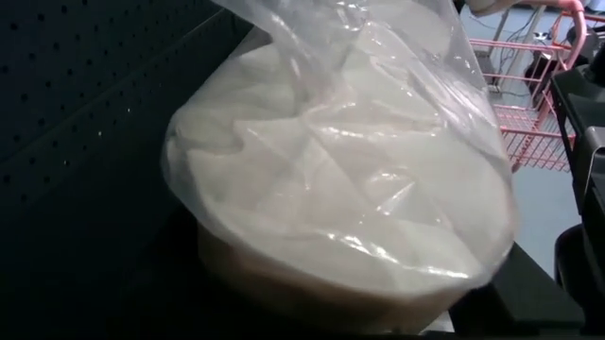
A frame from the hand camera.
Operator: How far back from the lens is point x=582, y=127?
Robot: I'd say 451mm.
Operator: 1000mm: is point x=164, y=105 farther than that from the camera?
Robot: nope
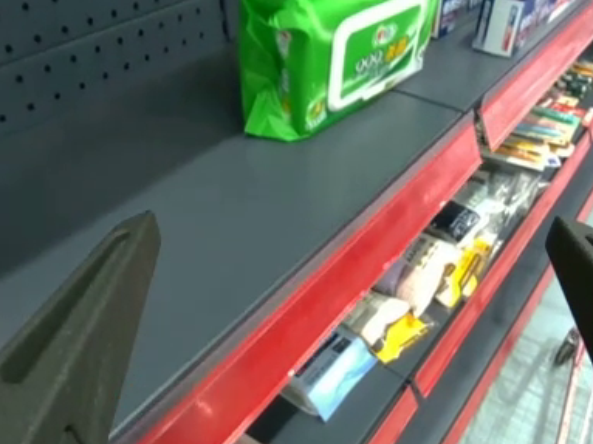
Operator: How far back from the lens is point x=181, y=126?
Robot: I'd say 451mm.
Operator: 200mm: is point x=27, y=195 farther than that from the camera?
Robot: yep
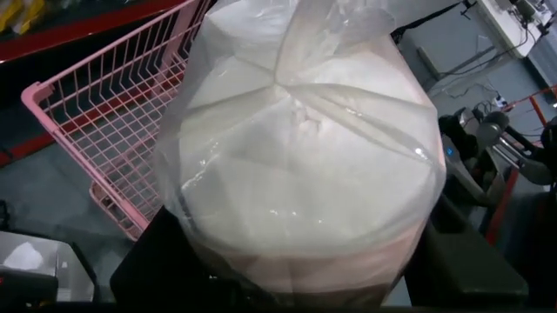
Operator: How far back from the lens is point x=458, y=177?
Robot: I'd say 1595mm.
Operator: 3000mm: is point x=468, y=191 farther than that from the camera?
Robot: nope
